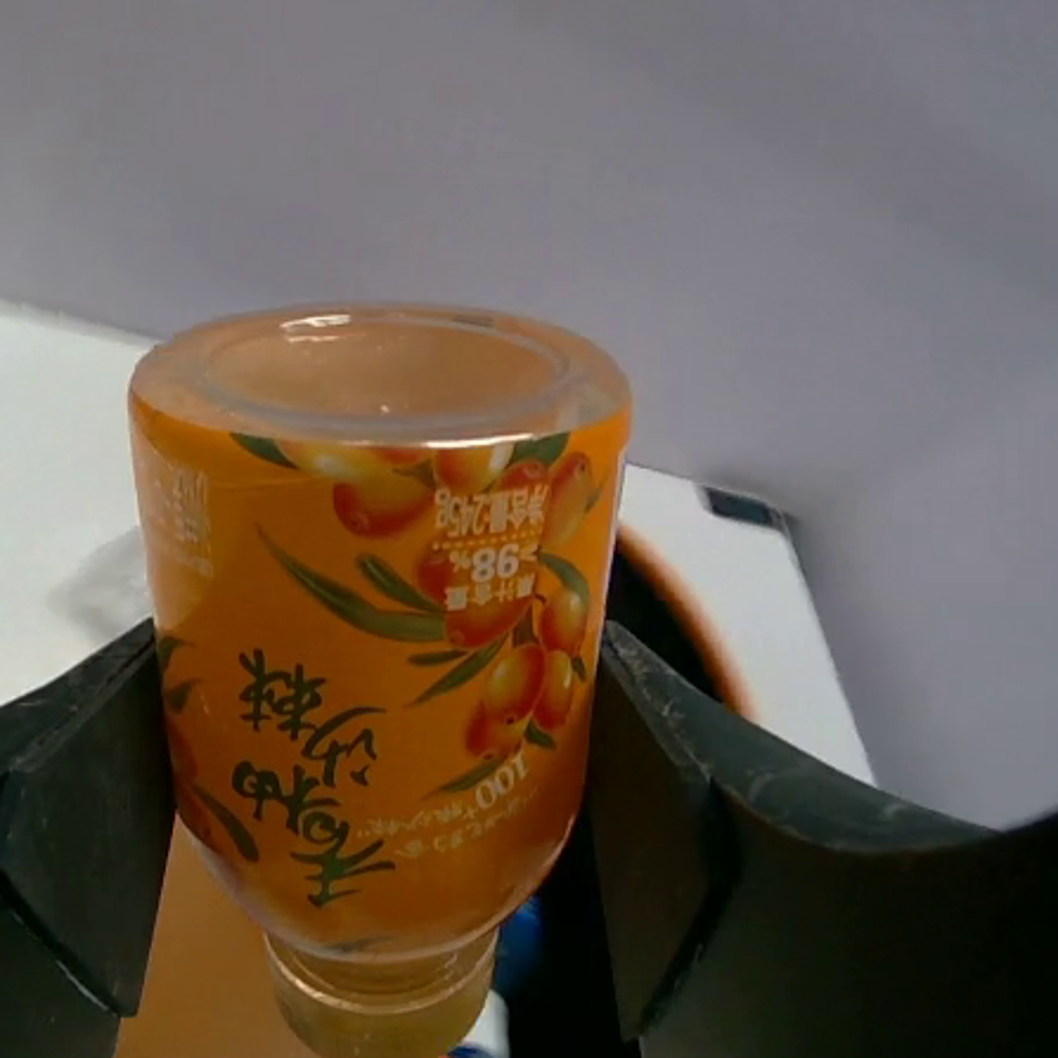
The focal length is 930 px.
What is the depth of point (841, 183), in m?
0.599
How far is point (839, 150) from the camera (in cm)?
57.6
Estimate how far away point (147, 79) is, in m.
0.472
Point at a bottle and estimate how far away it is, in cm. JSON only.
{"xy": [382, 484], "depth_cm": 8.9}
